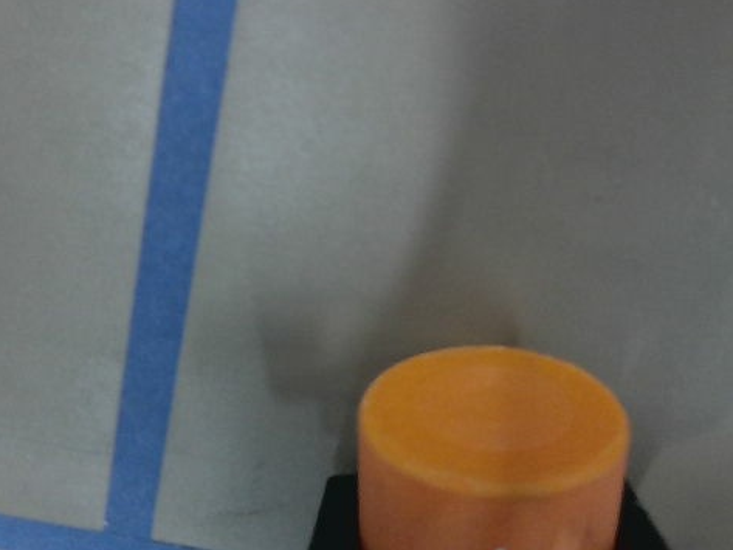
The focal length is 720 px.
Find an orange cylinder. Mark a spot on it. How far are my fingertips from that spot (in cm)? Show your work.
Where the fingertips would meet: at (473, 514), depth ≈ 16.0 cm
Orange cylinder: at (495, 446), depth ≈ 11.2 cm
Ahead = object depth - fingertip depth = 11.2 - 16.0 = -4.8 cm
Right of the fingertips ≈ 0.0 cm
Down from the fingertips ≈ -2.8 cm
Total distance = √(ahead² + right² + down²) = √((-4.8)² + 0.0² + (-2.8)²) = 5.6 cm
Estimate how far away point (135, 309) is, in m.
0.139
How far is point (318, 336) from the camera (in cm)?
14.3
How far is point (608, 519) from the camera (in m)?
0.114
